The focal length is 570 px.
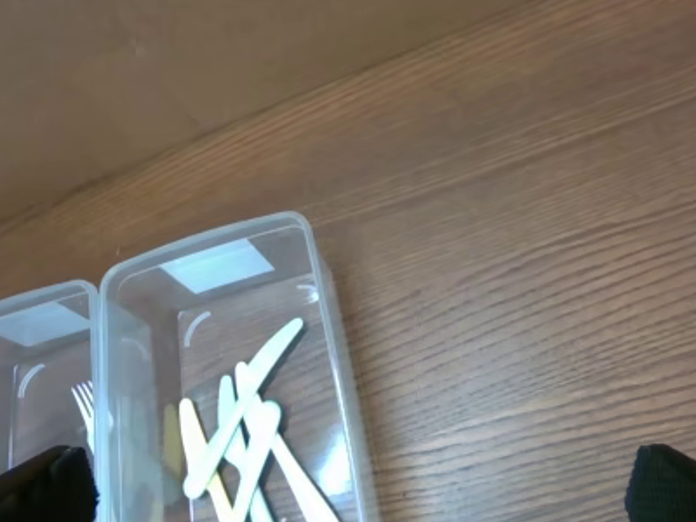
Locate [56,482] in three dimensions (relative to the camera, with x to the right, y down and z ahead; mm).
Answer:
(-44, 33, 85)

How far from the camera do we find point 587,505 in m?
0.398

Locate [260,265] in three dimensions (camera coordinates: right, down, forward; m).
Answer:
(-0.078, 0.004, 0.503)

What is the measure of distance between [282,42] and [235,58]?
1.87 inches

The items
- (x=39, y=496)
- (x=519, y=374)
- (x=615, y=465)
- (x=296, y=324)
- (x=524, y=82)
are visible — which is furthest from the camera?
(x=524, y=82)

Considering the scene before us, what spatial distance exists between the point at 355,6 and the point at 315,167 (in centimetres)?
15.6

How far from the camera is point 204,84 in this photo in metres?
0.561

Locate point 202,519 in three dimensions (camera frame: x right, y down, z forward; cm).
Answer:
(-12.1, 21.6, 47.1)

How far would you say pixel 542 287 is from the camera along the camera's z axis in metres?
0.463

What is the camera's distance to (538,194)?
19.43 inches

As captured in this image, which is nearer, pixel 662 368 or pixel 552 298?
pixel 662 368

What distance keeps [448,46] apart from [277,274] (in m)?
0.294

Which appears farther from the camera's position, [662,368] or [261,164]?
[261,164]

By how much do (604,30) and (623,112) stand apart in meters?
0.095

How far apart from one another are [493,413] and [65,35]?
1.527ft

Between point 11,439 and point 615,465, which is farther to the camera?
point 11,439

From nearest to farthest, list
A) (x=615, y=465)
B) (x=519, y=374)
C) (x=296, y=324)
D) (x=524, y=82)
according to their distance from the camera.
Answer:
(x=615, y=465) → (x=519, y=374) → (x=296, y=324) → (x=524, y=82)

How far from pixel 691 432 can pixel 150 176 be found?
56.2 cm

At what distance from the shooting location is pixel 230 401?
49.5cm

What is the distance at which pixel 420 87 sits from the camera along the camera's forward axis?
0.570m

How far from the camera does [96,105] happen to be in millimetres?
548

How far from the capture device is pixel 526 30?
560mm

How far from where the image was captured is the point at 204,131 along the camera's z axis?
2.049 feet
